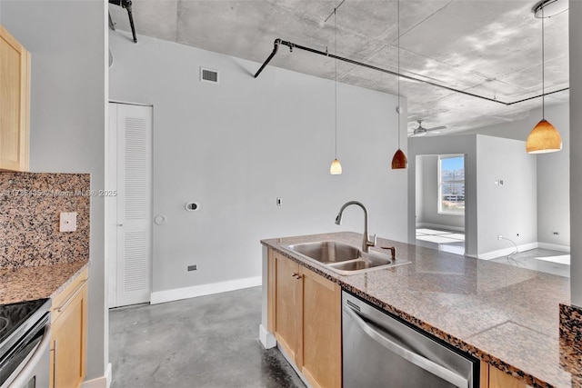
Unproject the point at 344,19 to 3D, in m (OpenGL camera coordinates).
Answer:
(0.60, 1.97, -3.17)

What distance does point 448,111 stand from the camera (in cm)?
684

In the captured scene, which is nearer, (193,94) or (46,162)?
(46,162)

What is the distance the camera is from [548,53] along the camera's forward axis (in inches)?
156

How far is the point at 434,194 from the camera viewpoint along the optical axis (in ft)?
34.8

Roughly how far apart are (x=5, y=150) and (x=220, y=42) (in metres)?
2.80

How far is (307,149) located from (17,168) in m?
3.60

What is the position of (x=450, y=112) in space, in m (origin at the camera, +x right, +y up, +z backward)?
(3.95, 2.02, -6.93)

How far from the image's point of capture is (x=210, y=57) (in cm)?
388

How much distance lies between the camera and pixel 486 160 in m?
6.17

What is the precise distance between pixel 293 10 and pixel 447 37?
202 cm

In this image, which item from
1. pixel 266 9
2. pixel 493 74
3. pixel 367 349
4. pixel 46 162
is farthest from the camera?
pixel 493 74

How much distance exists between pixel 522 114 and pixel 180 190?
842cm

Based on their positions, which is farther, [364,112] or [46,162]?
[364,112]

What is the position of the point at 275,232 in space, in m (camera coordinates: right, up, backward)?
(-0.25, -0.59, -4.36)

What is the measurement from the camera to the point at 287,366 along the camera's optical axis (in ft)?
7.34

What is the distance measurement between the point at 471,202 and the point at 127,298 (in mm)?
6626

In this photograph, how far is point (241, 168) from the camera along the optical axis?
4066 mm

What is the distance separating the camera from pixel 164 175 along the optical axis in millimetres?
3566

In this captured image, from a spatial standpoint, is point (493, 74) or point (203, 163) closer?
point (203, 163)

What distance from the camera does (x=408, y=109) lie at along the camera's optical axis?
6652 mm

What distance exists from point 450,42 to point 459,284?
353cm

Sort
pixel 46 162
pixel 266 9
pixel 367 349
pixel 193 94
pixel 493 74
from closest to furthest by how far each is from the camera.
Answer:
pixel 367 349
pixel 46 162
pixel 266 9
pixel 193 94
pixel 493 74
